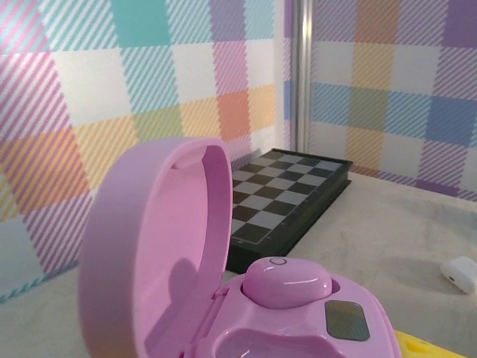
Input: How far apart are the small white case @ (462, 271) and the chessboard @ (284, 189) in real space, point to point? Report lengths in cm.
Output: 29.3
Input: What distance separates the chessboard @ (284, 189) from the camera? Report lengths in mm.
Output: 601
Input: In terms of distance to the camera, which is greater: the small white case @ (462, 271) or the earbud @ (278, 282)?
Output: small white case
